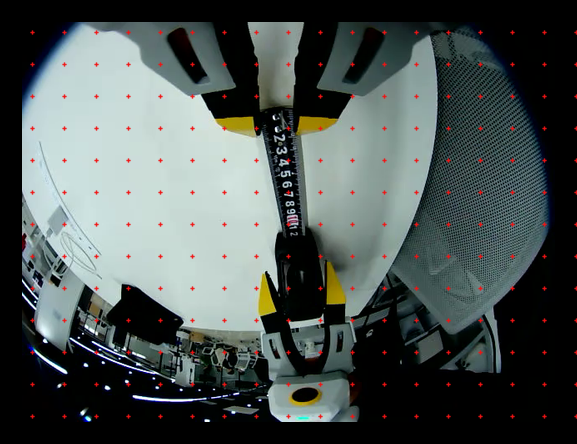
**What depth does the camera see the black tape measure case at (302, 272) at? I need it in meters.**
Approx. 0.155 m.

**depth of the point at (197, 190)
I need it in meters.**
Approx. 0.154 m.

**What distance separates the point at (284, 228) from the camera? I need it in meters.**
Approx. 0.176 m.

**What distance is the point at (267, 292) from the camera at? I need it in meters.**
Approx. 0.178 m.

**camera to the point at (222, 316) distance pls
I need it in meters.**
Approx. 0.387 m.

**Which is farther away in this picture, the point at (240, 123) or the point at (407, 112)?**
The point at (407, 112).

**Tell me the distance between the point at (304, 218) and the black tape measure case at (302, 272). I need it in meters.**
Approx. 0.054 m.

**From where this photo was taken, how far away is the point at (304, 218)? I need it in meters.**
Approx. 0.176 m.

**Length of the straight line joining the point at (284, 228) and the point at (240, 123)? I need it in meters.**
Approx. 0.114 m.

